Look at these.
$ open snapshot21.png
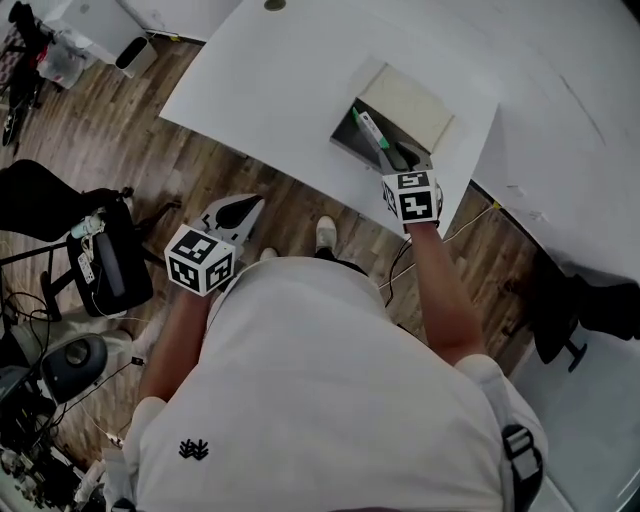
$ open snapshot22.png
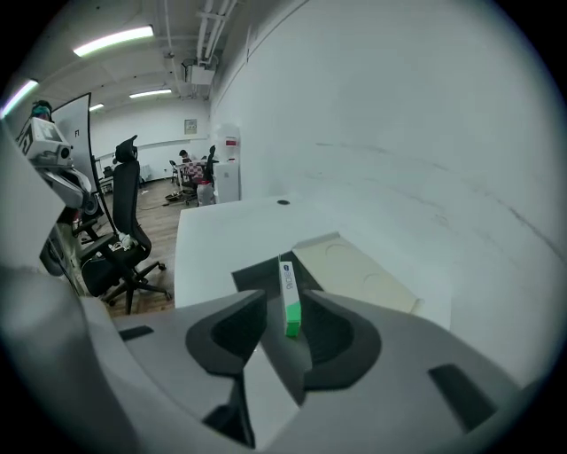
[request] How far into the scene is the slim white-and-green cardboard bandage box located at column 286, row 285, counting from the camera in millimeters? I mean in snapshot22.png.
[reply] 188
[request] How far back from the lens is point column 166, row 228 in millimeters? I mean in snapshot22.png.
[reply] 1632
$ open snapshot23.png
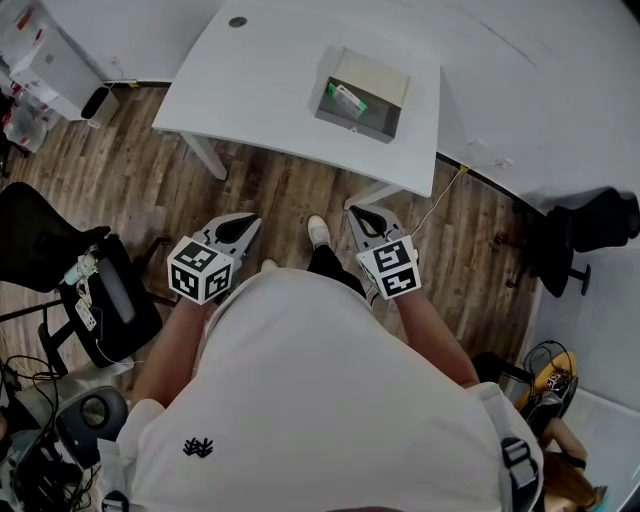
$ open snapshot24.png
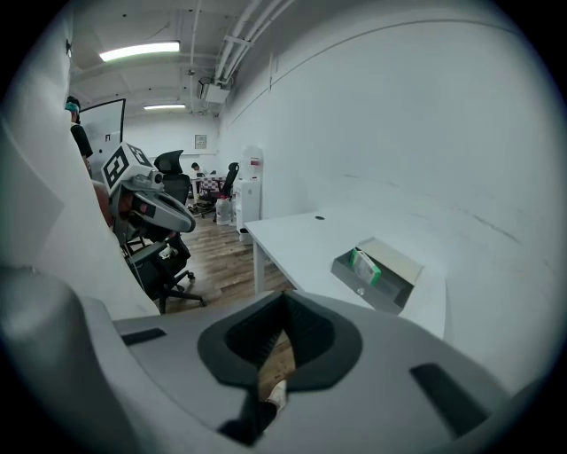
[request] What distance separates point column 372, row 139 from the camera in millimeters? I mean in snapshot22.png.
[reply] 364
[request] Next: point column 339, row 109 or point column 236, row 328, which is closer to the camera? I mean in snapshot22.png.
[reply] point column 236, row 328
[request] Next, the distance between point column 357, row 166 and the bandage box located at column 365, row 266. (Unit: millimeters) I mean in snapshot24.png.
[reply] 640
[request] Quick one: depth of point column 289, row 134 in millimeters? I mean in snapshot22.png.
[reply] 717
